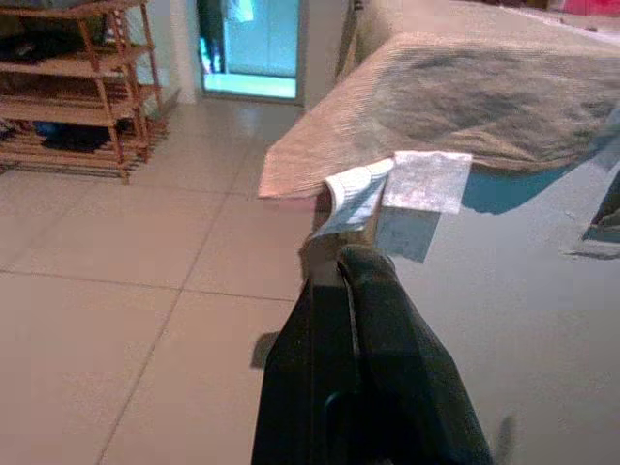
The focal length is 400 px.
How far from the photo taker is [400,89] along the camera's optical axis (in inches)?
11.51

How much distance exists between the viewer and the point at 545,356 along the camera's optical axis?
0.502 m

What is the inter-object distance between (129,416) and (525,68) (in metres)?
0.875

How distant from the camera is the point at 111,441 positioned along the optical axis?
0.749 m

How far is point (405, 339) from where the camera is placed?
0.063 m

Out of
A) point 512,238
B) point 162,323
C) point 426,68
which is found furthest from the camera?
point 162,323

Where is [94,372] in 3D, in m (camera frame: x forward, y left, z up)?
(0.853, 0.475, -0.306)

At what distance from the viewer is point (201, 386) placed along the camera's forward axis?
0.849m

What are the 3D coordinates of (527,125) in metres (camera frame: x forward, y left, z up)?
(0.305, -0.166, 0.082)

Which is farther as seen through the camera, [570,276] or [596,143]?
[570,276]

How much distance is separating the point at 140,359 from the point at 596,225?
0.882 meters

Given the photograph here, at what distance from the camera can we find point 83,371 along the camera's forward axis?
2.798 feet

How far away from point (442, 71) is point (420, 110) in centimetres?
3.1

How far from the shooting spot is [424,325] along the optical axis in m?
0.068

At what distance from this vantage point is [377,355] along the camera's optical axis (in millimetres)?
61

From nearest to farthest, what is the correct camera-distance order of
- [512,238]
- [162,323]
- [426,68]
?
[426,68] → [512,238] → [162,323]

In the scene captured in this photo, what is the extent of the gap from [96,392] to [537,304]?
0.836 meters

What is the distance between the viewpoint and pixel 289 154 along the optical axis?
30.6 cm

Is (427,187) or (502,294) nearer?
(427,187)

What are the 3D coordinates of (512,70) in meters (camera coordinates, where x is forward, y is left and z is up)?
(0.283, -0.143, 0.116)

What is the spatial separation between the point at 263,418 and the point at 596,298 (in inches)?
19.48

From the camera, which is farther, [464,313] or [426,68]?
[464,313]

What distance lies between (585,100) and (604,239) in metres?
0.166
